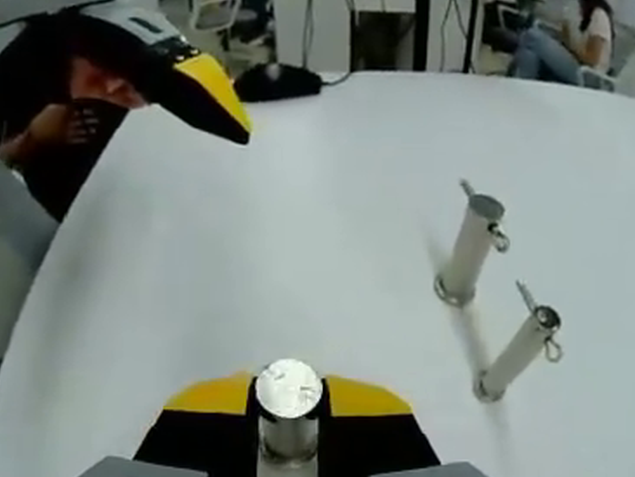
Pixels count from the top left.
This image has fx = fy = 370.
<question>Less than 120 centimetres from the camera: is that where the spot at (242, 6) is? Yes or no?</question>
<answer>No.</answer>
<question>Camera-wise, the spot at (54, 302) or the spot at (405, 59), which is closer?</question>
<answer>spot at (54, 302)</answer>
<question>What depth would a depth sensor at the camera report for the spot at (23, 396)? Measure in cm.</question>
<answer>14.2</answer>
<question>Let me know whether the spot at (361, 37) is farther from the camera than 380 centimetres. Yes or no?</question>
<answer>No.</answer>
<question>Need depth of the spot at (271, 333) from the camera. Measure in cm.</question>
<answer>19.0</answer>
<question>How far is the spot at (233, 328) from where the picture was taken? Measure in cm.</question>
<answer>19.1</answer>
